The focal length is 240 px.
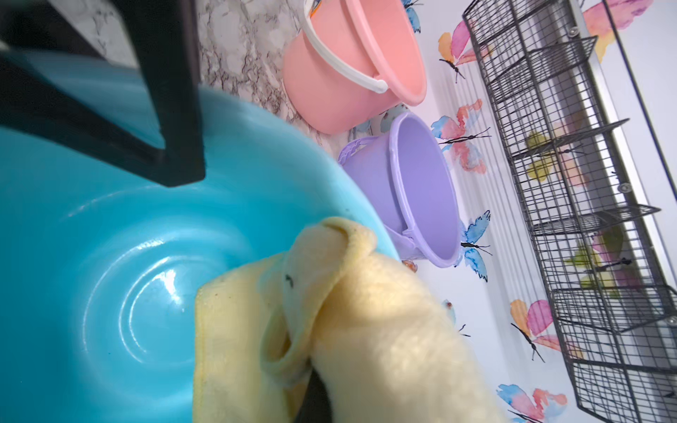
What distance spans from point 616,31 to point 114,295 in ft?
2.255

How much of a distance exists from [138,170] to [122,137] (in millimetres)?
10

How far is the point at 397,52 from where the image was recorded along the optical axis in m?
0.422

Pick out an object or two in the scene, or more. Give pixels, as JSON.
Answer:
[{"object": "yellow towel", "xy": [385, 330]}]

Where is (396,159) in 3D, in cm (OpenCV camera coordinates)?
(6.4, -5.3, 26.4)

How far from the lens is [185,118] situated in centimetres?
6.5

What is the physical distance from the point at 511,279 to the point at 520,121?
286 millimetres

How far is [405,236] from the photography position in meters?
0.257

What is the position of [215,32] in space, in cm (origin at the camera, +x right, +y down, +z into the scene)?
(-17.1, -22.7, 32.4)

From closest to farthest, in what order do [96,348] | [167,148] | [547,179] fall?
[167,148] → [96,348] → [547,179]

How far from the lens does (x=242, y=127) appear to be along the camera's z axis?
0.284 feet

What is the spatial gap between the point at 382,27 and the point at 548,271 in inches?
19.29

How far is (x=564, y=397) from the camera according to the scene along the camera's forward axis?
1.426 feet

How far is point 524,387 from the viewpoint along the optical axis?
469mm

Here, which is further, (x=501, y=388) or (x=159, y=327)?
(x=501, y=388)

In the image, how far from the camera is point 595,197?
1.272 feet

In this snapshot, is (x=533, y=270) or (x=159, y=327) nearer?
(x=159, y=327)

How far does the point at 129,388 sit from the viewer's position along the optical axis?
15.5cm
